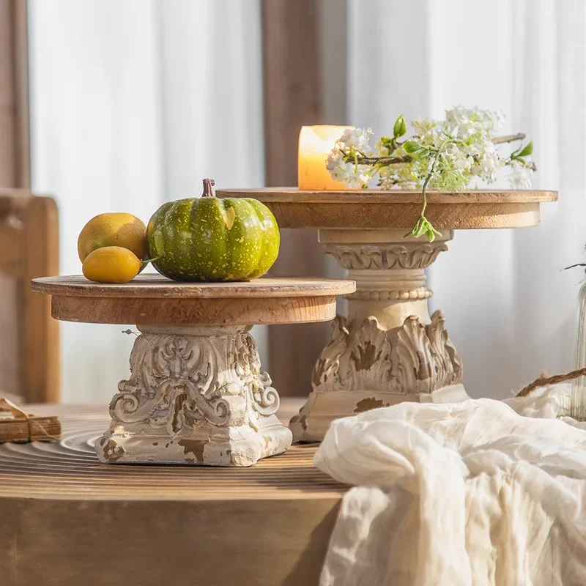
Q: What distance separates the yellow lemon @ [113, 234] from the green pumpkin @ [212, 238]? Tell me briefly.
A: The yellow lemon @ [113, 234] and the green pumpkin @ [212, 238] are 0.1m apart.
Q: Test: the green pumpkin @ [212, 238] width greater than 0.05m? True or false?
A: true
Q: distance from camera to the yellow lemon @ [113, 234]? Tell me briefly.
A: The depth of the yellow lemon @ [113, 234] is 1.5m.
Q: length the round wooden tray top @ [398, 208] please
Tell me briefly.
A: The estimated length of the round wooden tray top @ [398, 208] is 0.3m.
